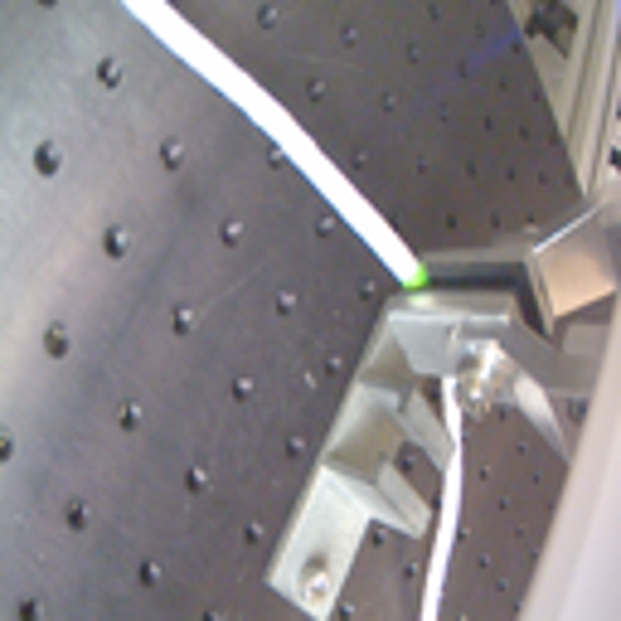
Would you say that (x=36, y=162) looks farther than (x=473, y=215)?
No

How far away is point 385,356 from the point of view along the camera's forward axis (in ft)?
0.573

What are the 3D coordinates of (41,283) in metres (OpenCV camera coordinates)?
(-0.065, -0.006, 0.115)

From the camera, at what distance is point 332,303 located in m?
0.166

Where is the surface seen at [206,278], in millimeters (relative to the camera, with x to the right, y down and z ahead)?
(-28, -7, 141)

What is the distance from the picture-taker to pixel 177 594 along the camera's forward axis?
5.30 inches

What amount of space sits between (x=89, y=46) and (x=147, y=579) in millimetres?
108

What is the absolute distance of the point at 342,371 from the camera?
16.9 cm

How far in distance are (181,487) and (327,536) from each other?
0.172ft

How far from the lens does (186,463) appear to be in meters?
0.137

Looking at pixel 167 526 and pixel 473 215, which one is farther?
pixel 473 215

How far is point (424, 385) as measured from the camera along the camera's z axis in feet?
0.627

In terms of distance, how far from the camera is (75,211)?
0.393 feet

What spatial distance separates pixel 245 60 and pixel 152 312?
0.063 meters

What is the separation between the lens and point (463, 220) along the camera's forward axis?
0.207 m

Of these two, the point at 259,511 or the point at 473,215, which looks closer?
the point at 259,511

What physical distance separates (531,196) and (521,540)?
0.130 m

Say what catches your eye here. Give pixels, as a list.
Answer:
- metal fixture (385, 443)
- cable (269, 133)
